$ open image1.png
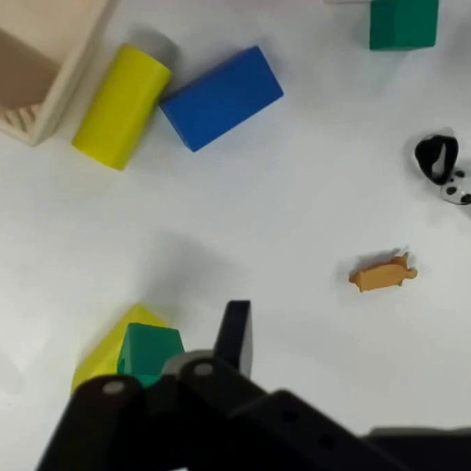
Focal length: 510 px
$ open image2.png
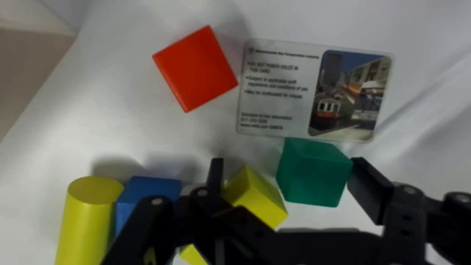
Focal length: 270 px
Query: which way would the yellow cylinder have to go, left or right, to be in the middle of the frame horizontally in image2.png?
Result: Right.
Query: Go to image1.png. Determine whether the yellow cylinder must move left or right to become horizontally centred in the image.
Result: Right.
